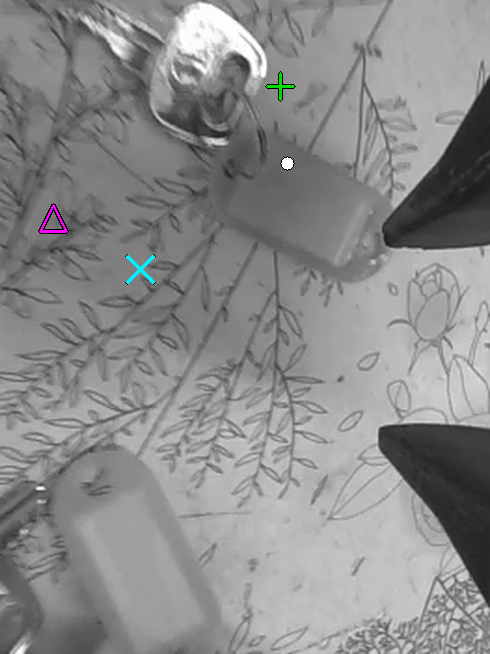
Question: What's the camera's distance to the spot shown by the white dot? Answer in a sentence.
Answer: The spot shown by the white dot sits 15.0 centimeters from the camera.

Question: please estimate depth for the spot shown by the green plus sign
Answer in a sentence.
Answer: The spot shown by the green plus sign lies at roughly 15.0 centimeters from the camera.

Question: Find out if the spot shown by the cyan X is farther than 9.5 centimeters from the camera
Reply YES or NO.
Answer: YES

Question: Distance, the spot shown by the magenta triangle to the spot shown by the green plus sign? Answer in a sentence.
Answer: The real-world distance between the spot shown by the magenta triangle and the spot shown by the green plus sign is approximately 5.3 centimeters.

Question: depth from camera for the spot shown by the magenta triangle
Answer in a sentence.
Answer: The camera is separated from the spot shown by the magenta triangle by 14.0 centimeters.

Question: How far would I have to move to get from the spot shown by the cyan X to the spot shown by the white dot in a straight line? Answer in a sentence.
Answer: The straight-line distance between the spot shown by the cyan X and the spot shown by the white dot is 3.7 centimeters.

